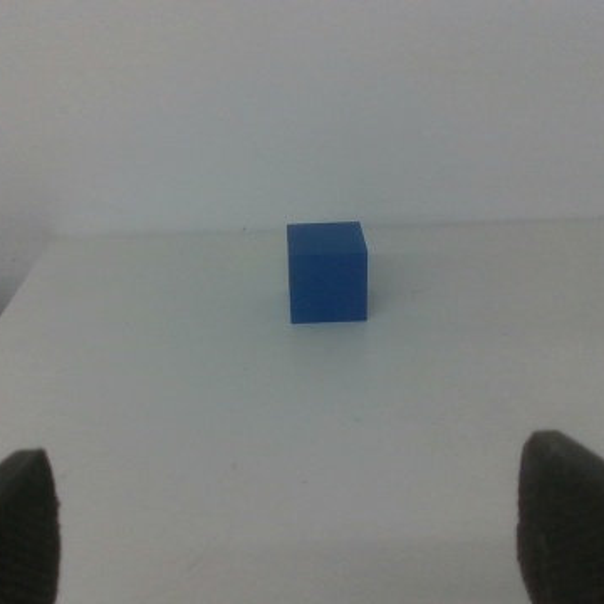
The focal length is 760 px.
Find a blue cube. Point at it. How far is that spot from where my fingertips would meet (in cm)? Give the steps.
Where the fingertips would meet: pixel (302, 488), depth ~ 11.9 cm
Blue cube: pixel (328, 245), depth ~ 49.1 cm
Ahead = object depth - fingertip depth = 49.1 - 11.9 = 37.2 cm
Right of the fingertips ~ 2.8 cm
Down from the fingertips ~ -6.8 cm
Distance = sqrt(ahead**2 + right**2 + down**2) = sqrt(37.2**2 + 2.8**2 + (-6.8)**2) = 37.9 cm
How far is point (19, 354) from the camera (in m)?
0.49
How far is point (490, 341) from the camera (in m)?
0.47
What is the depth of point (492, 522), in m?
0.34
